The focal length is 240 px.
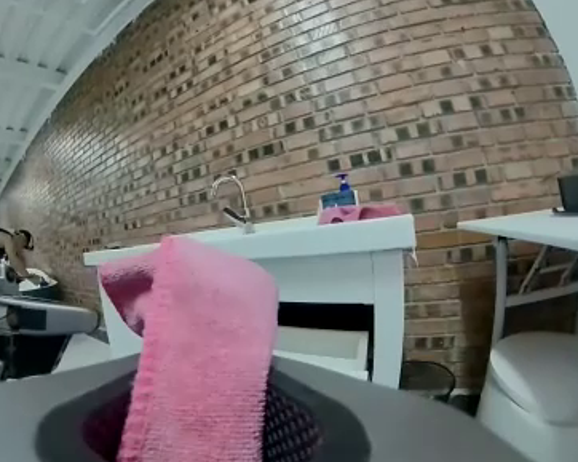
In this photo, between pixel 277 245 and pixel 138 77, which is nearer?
pixel 277 245

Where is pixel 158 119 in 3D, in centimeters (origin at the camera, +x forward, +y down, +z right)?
(116.1, -65.8, -70.4)

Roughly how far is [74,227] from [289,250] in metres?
2.194

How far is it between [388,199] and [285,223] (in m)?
0.382

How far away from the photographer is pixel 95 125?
1389mm

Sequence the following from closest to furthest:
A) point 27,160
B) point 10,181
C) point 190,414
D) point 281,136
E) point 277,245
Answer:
1. point 190,414
2. point 277,245
3. point 281,136
4. point 27,160
5. point 10,181

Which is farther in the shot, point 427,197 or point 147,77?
point 147,77

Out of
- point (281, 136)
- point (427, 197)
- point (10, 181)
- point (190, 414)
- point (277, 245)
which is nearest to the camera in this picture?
point (190, 414)

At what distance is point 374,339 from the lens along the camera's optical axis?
45.1 cm

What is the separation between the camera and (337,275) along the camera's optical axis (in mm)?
460

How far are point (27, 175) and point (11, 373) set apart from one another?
13.268ft

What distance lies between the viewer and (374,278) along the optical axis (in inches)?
17.24

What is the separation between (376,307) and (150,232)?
1.251m

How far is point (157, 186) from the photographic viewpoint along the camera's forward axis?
1199 mm

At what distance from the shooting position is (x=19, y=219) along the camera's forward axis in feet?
7.766

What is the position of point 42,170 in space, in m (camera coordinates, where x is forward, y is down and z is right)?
(1.845, -0.786, -2.877)

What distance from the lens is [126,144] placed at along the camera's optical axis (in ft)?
4.150

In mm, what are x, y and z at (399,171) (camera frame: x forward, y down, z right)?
(841, -197, 387)

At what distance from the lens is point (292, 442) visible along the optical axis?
71 millimetres

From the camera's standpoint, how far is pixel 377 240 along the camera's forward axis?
40.2 centimetres

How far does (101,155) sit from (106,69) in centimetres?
74.8

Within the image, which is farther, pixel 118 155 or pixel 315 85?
pixel 118 155

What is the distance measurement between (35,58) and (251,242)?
320.9 cm
